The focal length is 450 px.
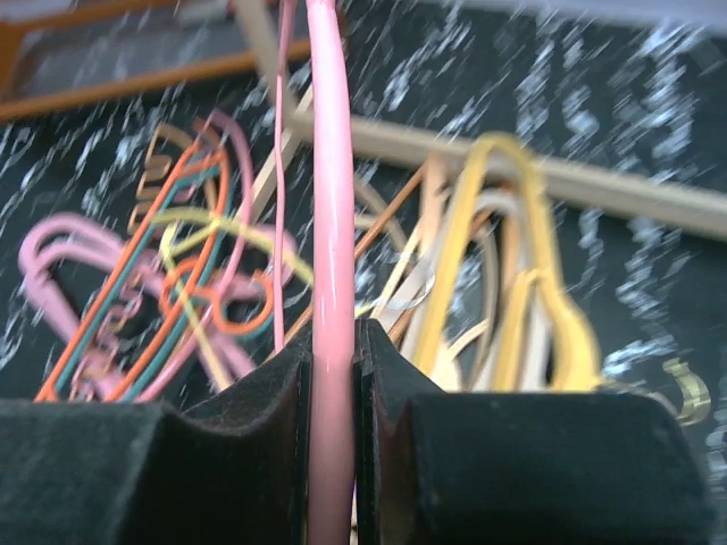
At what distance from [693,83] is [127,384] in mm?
666

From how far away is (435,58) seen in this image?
0.56 metres

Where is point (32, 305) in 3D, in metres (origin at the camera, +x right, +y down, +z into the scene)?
(-0.366, 0.032, 0.487)

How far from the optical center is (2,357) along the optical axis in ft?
1.53

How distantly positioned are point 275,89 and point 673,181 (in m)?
0.42

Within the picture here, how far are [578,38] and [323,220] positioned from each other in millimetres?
578

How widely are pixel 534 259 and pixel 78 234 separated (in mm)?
496

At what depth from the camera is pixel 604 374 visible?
1.281 feet

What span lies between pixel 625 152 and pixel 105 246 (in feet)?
1.90

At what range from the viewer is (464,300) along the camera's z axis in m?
0.43

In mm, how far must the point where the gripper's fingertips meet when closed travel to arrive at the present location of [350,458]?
51

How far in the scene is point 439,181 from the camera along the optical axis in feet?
1.48

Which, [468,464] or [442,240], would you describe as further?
[442,240]

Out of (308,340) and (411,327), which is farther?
(411,327)

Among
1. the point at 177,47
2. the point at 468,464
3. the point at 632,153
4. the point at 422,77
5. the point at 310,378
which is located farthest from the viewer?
the point at 177,47

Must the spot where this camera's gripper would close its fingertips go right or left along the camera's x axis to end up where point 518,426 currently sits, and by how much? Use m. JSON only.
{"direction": "right", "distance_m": 0.019}

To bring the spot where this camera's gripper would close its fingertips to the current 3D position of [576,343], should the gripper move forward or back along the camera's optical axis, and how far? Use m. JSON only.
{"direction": "forward", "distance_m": 0.212}

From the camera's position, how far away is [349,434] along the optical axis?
0.353 ft

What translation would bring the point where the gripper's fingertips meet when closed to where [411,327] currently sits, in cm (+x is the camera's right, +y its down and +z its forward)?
(4.8, 2.6, 22.9)

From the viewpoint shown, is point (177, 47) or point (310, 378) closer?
point (310, 378)

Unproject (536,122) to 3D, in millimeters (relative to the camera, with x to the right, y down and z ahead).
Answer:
(196, -176, 505)

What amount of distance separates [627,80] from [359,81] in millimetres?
316

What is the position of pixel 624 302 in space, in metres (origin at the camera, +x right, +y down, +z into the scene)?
(0.242, 0.024, 0.413)

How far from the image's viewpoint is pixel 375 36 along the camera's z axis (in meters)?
0.59

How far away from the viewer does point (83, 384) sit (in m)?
0.43

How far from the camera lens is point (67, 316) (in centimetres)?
46.1

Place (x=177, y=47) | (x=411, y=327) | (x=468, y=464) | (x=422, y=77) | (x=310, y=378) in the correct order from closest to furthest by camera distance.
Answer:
(x=468, y=464)
(x=310, y=378)
(x=411, y=327)
(x=422, y=77)
(x=177, y=47)
